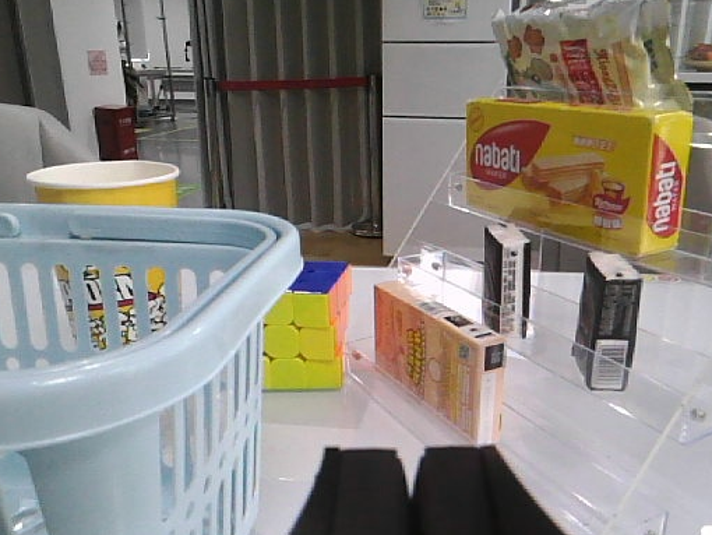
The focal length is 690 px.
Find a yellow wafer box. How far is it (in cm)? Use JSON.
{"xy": [595, 175], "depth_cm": 46.9}
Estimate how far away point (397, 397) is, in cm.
57.6
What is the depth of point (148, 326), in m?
0.41
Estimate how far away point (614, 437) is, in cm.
52.3
